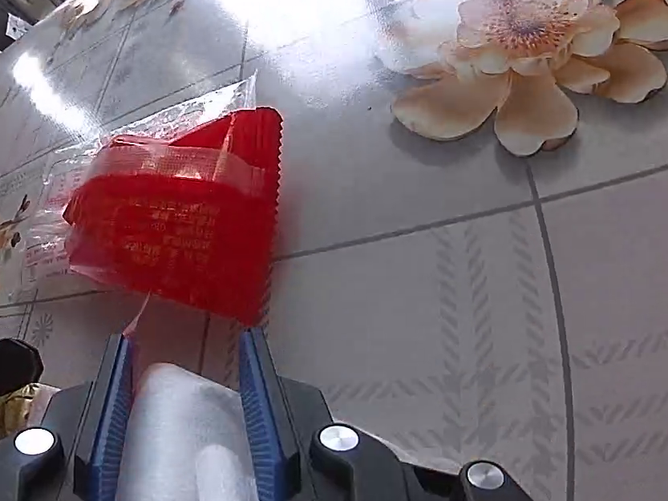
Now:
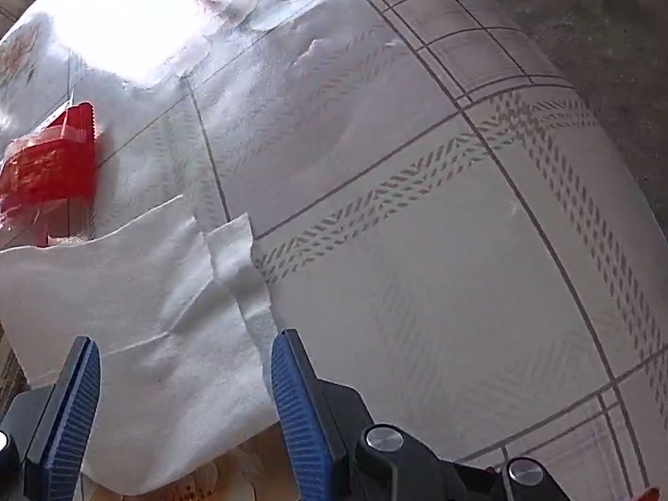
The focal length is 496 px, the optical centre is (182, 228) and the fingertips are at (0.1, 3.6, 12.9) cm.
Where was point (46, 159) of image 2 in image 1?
[183, 213]
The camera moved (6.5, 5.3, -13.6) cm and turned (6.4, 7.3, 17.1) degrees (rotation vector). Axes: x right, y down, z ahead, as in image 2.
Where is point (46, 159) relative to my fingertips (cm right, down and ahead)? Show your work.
Same point in image 1: (183, 213)
Lens distortion: small
With the camera's turn undone = (183, 213) rotated by (-6.4, -7.3, -17.1) degrees = (124, 278)
Disparity in y = 278 - 159 = 119 px
Pixels from centre = 278 - 228 = 50 px
Depth = (focal length * move down - pixels from centre * move ahead) / disparity = (496 * 5.3 - 50 * (-13.6)) / 119 = (2628.8 - (-680)) / 119 = 3308.8 / 119 = 27.8 cm
Right of the camera: about -7.9 cm
Down from the camera: about -4.1 cm
Offset = (right, down, depth) - fingertips = (-7.9, -4.1, 27.8) - (0.1, 3.6, 12.9) = (-8.0, -7.7, 14.9) cm
If I closed now, would that point be between the fingertips? no
